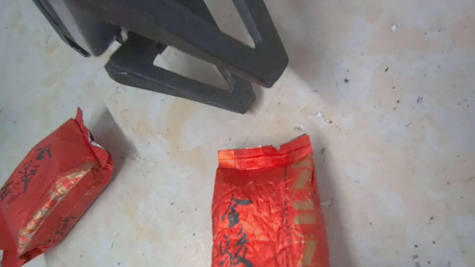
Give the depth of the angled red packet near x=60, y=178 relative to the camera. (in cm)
approx. 16.5 cm

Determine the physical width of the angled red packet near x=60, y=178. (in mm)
approx. 55 mm

